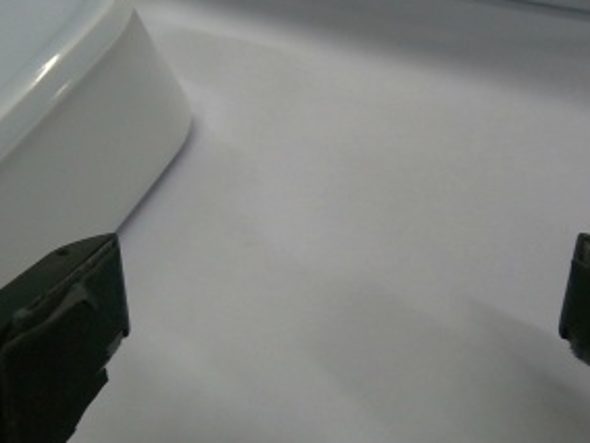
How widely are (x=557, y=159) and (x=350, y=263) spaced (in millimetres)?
71

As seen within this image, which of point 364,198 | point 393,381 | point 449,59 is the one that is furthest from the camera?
point 449,59

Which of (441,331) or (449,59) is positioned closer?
(441,331)

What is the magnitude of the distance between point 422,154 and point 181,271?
0.091m

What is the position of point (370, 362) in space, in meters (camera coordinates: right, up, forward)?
(0.021, -0.038, 0.122)

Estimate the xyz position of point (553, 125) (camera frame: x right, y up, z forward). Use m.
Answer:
(0.083, 0.031, 0.142)

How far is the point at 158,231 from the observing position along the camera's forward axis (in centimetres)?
16.7

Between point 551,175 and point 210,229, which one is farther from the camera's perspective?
point 210,229

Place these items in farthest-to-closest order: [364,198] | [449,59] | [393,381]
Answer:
[449,59] > [364,198] > [393,381]

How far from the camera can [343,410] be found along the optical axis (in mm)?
118

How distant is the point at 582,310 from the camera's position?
8.0 centimetres

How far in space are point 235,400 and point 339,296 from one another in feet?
0.137

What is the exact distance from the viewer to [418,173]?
5.82 inches

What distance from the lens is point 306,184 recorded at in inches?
6.24

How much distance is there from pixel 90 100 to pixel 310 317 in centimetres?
9.6

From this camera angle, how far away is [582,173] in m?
0.131

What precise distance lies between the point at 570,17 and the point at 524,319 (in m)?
0.118

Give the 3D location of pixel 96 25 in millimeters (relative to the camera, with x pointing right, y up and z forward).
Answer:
(-59, 58, 135)

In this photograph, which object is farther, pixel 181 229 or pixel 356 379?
pixel 181 229

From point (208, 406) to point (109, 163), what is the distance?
87 mm

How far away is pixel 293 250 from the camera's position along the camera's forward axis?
0.147m

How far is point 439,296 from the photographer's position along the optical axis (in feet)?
0.412

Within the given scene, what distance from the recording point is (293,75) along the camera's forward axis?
0.189 meters
